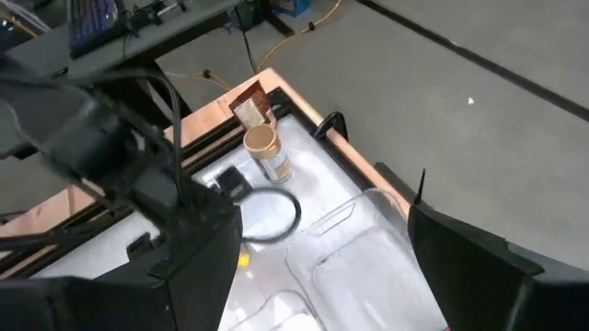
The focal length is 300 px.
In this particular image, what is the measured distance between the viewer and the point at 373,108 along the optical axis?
5.898ft

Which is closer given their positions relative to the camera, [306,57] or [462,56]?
[462,56]

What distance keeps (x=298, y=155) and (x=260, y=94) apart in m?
0.145

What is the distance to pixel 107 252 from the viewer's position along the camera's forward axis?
23.33 inches

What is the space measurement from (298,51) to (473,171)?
4.924 feet

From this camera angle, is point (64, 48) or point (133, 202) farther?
point (64, 48)

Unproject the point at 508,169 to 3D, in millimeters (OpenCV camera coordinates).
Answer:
(998, 16, 1405)

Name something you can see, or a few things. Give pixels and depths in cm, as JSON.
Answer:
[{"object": "jar", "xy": [264, 150], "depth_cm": 50.3}, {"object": "packet", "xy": [246, 104], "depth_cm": 58.5}]

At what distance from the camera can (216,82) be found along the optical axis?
2.281 m

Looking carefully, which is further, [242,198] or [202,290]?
[242,198]

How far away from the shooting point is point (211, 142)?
0.696 meters

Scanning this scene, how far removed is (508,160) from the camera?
1431 millimetres

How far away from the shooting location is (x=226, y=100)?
77.0cm

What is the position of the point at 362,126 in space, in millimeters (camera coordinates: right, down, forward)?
(375, -232, 1742)

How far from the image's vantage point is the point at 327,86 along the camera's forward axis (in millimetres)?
1993

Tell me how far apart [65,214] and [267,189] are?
48.0 centimetres

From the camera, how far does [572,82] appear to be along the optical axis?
1598 millimetres

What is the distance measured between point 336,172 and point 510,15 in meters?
2.224
